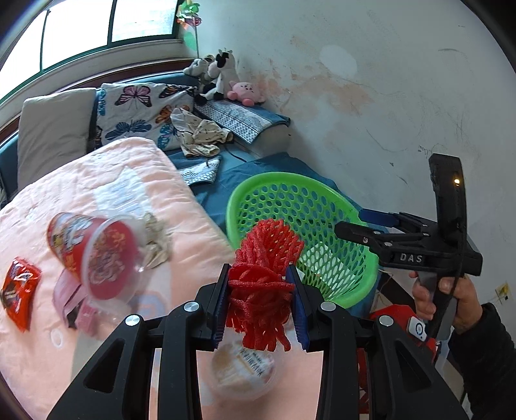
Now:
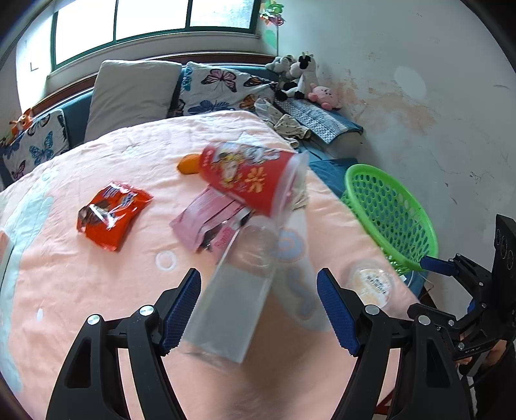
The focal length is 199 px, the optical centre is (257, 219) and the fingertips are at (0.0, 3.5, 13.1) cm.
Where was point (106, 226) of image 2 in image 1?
[15, 309]
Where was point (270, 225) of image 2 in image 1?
[109, 305]
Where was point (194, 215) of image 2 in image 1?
[58, 297]
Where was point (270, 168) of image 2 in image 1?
[76, 255]
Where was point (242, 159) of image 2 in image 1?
[62, 244]
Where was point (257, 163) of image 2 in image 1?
[69, 249]
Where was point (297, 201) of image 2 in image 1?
[150, 261]
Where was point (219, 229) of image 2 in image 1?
[78, 310]
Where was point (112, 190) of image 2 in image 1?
[15, 268]
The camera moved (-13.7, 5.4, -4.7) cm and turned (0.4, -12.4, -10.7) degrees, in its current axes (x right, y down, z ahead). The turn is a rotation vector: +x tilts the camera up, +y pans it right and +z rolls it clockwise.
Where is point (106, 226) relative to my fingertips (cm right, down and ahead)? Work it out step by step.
In image 1: (15, 309)
Lens distortion: too large to triangulate
Estimated depth ~ 19.6 cm
Right of the camera ~ -18.8 cm
Down from the camera ~ 0.9 cm
From the fingertips = (right, down, depth) - fingertips = (-18.8, 0.9, 19.6) - (0.0, 3.5, 13.1) = (-18.8, -2.6, 6.5) cm
Between the fingers? no
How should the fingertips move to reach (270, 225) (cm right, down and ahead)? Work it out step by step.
In image 1: (109, 305)
Lens distortion: too large to triangulate
Estimated depth ~ 21.4 cm
Right of the camera = (x - centre x) * depth / focal length = (270 - 257) * 21.4 / 199 = 1.4 cm
Down from the camera = (y - centre y) * depth / focal length = (225 - 219) * 21.4 / 199 = 0.6 cm
From the fingertips = (right, down, depth) - fingertips = (1.4, 0.6, 21.4) - (0.0, 3.5, 13.1) = (1.4, -2.9, 8.3) cm
Between the fingers? no
